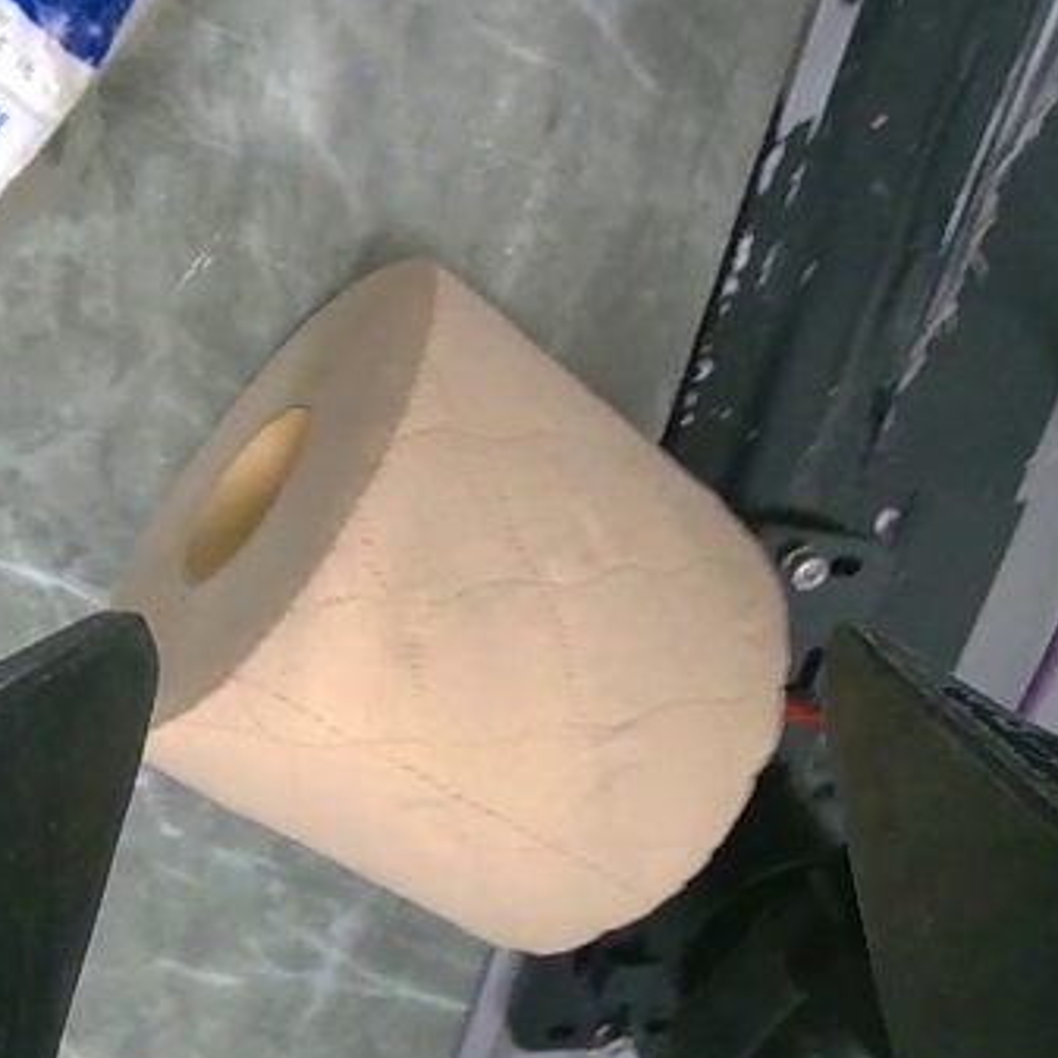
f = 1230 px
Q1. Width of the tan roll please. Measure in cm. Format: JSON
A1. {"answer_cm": 14.1}

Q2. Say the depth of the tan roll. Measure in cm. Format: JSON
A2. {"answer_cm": 21.3}

